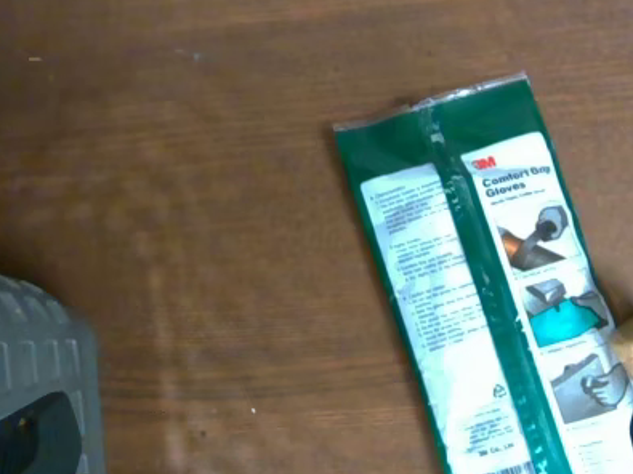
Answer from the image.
Taking the spot at (550, 210) as the reference, the spot at (48, 125) is farther away by 0.067 m.
The distance from the spot at (20, 15) to the spot at (550, 210) is 0.421 m.
From the viewpoint of this photo, the spot at (279, 210) is 0.366 m away.
From the viewpoint of this photo, the spot at (444, 348) is 0.324 m away.
